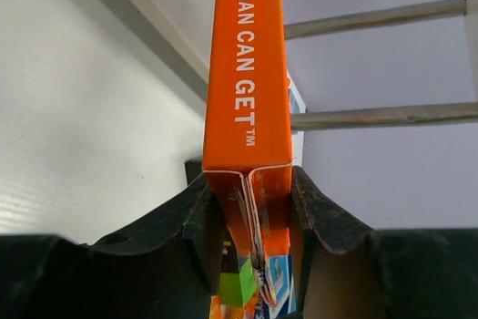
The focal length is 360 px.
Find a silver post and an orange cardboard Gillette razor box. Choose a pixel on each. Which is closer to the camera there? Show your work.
Silver post: pixel (453, 6), depth ~ 47.3 cm
Orange cardboard Gillette razor box: pixel (247, 141), depth ~ 10.1 cm
Compare the depths: 10.1 < 47.3
Answer: orange cardboard Gillette razor box
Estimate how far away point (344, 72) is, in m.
0.815
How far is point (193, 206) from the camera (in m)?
0.098
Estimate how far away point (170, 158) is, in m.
0.391
